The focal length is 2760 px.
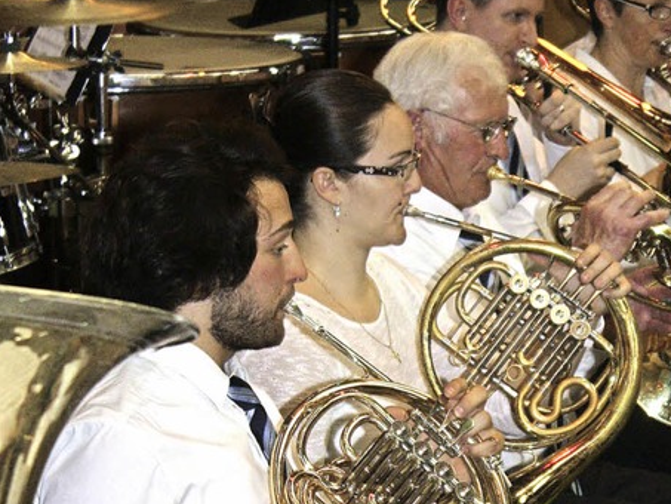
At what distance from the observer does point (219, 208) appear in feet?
12.1

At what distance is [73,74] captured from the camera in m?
6.85

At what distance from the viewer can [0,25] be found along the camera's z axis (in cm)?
584

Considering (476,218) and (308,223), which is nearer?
(308,223)

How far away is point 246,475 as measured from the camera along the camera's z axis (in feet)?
11.4

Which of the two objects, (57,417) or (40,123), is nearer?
(57,417)

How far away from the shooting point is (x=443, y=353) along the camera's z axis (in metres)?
5.00

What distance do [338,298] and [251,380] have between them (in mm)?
355

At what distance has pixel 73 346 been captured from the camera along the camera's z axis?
191 centimetres

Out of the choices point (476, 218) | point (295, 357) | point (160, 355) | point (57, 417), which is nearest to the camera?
point (57, 417)

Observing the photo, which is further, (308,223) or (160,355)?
(308,223)

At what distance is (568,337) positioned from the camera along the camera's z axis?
4680 mm

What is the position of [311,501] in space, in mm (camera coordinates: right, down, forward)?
(-32, 334, 3684)

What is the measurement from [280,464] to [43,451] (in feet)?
5.02

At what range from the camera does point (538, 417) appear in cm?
468

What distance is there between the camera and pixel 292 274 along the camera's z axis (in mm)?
3894

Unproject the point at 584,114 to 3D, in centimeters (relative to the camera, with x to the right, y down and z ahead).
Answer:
(63, -35, 694)

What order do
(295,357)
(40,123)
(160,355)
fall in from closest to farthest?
(160,355) → (295,357) → (40,123)

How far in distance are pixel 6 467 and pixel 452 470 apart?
6.52 ft

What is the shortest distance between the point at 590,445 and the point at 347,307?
1.58 feet

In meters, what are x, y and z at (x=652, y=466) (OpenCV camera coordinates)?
(0.69, 0.47, 6.02)

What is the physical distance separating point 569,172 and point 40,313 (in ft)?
13.5

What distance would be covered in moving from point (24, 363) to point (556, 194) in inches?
139
